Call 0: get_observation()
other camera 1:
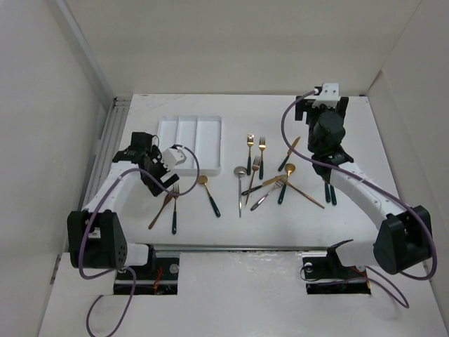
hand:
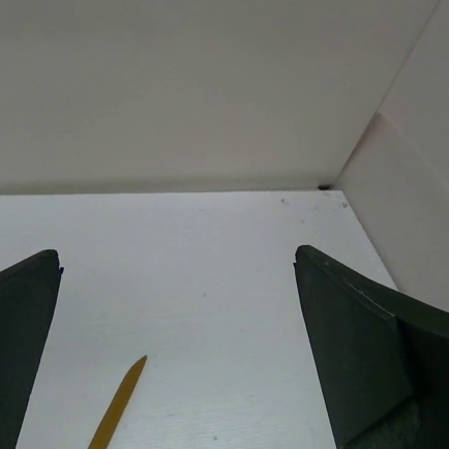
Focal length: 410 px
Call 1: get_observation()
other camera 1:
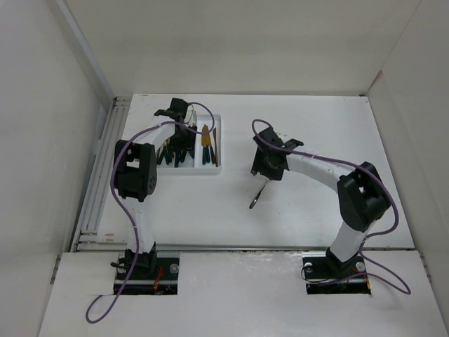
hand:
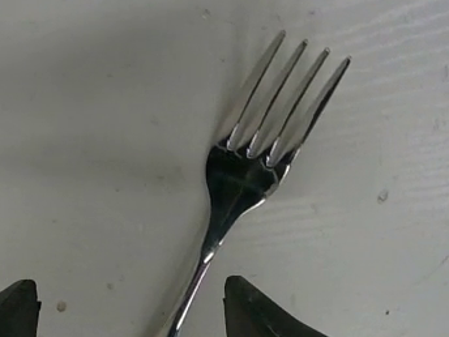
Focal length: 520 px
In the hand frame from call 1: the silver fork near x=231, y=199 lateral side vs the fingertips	right
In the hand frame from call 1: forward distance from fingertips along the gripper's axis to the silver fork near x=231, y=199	1.6 inches
